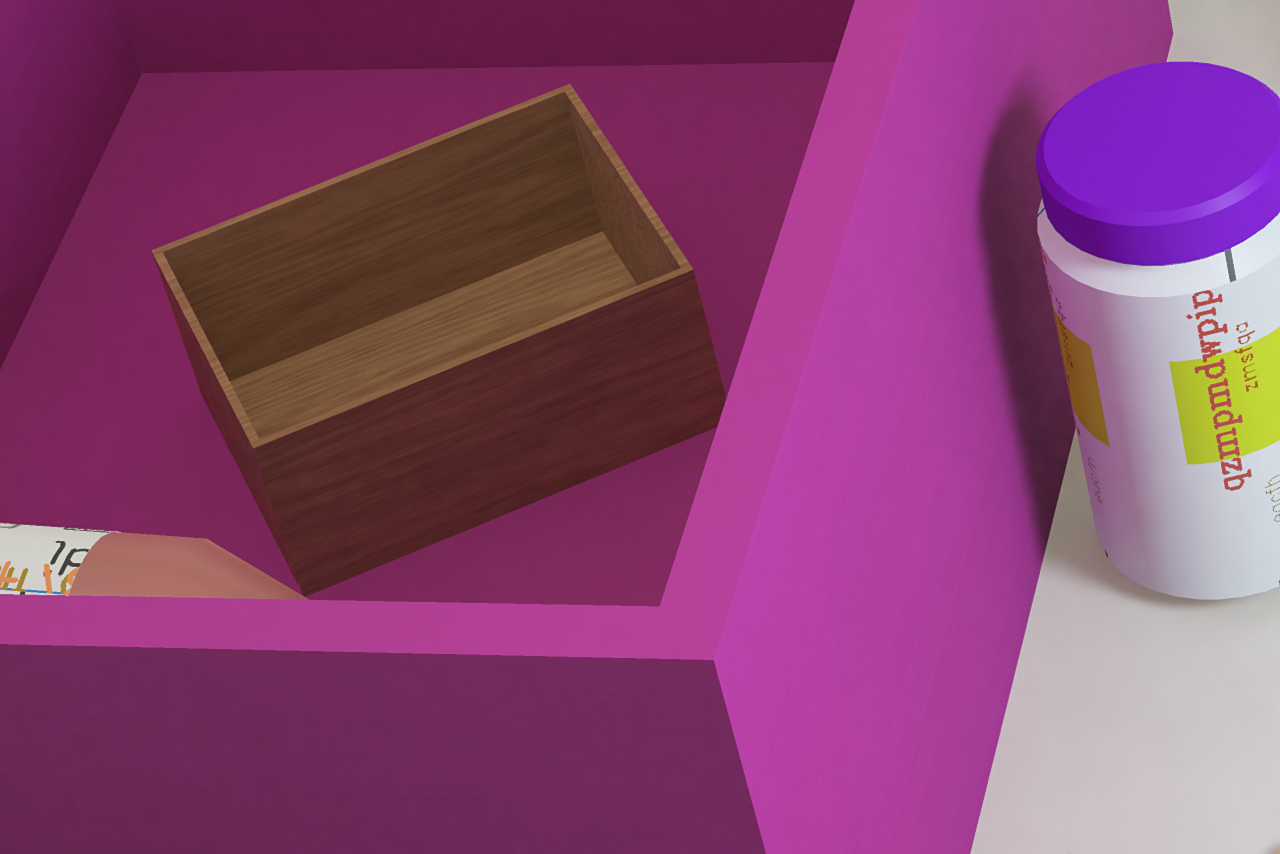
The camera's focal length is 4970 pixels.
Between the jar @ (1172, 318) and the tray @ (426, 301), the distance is 25.7cm.
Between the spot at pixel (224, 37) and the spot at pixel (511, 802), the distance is 45.5cm.
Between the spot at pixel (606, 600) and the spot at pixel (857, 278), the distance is 19.5cm.
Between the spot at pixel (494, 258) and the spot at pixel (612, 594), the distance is 12.7cm.
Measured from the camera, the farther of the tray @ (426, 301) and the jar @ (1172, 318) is the tray.
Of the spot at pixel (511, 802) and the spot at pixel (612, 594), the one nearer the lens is the spot at pixel (511, 802).
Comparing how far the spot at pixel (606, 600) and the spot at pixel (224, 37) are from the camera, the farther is the spot at pixel (224, 37).
